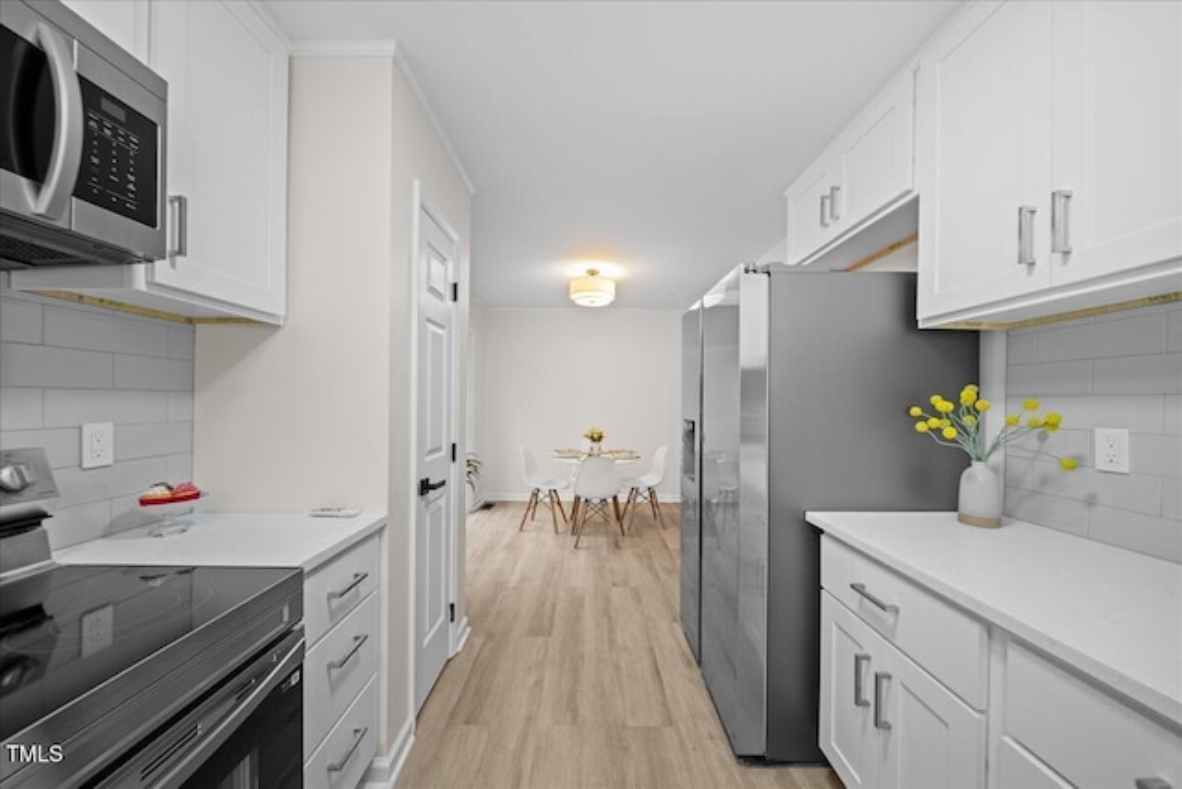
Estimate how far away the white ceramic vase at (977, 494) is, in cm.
179.9
